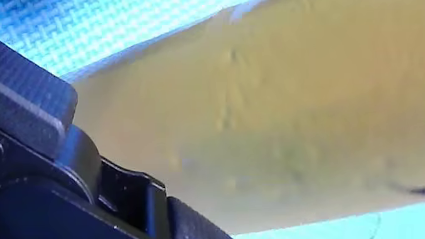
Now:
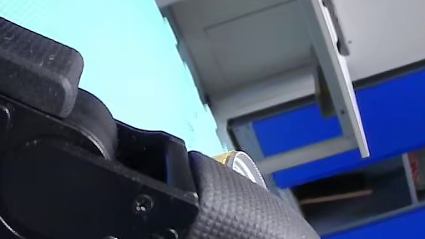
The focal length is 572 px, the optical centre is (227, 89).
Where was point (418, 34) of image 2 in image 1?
out of view
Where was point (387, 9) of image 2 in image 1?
out of view
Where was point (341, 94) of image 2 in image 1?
out of view
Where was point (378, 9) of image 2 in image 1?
out of view
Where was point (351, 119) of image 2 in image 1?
out of view
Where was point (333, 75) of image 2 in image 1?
out of view
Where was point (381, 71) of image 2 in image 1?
out of view
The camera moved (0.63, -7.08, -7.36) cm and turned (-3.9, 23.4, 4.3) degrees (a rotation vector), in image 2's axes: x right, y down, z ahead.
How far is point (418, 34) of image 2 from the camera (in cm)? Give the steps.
Match in image 1: out of view, so can't triangulate
Depth by eye ≈ 244.6 cm
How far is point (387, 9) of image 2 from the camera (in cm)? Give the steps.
Match in image 1: out of view, so can't triangulate
Depth by eye ≈ 241.4 cm
